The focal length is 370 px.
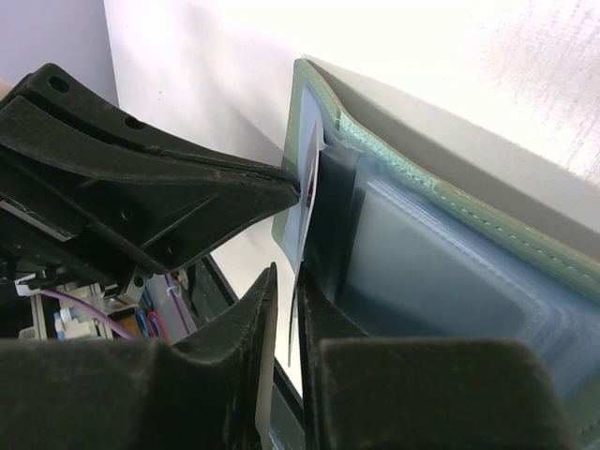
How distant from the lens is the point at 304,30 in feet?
0.512

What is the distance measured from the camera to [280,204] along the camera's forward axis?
0.576 ft

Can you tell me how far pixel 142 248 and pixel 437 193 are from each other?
5.51 inches

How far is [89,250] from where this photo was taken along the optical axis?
0.179 m

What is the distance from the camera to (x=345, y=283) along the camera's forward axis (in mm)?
150

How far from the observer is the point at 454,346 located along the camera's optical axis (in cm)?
3.4

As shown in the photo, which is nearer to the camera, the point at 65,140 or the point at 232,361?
the point at 232,361

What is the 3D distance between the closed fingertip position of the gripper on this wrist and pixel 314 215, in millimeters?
28

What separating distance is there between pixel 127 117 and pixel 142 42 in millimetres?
264

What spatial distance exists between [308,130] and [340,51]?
0.113 ft

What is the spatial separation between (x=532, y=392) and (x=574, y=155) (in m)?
0.076

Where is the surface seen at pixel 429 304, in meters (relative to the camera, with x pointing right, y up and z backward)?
(0.042, -0.026, -0.122)

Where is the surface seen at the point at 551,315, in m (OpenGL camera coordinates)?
(0.063, -0.022, -0.091)

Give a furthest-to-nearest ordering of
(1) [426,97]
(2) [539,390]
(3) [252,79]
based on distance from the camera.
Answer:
(3) [252,79] > (1) [426,97] > (2) [539,390]

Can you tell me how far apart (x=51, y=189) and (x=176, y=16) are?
19.4 centimetres

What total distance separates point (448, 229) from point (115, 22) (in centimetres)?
51.2

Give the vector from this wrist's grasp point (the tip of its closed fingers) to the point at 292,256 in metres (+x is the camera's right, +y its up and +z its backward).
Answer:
(0.000, 0.004, -0.052)

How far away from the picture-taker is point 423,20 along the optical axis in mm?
109

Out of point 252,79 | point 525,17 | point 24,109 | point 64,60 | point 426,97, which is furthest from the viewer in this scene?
point 64,60

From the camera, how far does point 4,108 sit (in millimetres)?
140

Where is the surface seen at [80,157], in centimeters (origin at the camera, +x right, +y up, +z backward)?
(-8.8, 2.7, -14.4)

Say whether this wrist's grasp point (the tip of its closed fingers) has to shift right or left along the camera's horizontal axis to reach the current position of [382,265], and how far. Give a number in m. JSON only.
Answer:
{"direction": "right", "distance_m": 0.035}

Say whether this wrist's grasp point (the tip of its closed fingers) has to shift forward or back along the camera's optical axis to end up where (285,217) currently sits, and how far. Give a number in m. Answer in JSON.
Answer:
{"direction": "forward", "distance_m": 0.051}

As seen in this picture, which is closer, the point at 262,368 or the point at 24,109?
the point at 262,368

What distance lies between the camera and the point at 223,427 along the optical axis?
0.060 metres

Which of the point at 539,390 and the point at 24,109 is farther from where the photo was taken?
the point at 24,109

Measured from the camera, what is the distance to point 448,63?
105 millimetres
